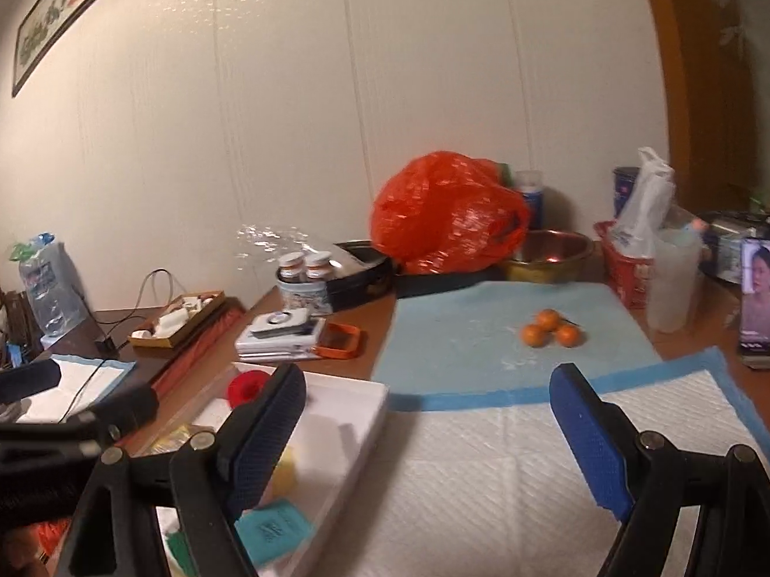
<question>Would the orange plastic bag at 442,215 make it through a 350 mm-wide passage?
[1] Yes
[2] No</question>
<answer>1</answer>
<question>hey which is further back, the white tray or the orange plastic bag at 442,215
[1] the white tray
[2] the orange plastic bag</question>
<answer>2</answer>
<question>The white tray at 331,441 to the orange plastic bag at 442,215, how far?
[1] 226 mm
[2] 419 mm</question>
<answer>2</answer>
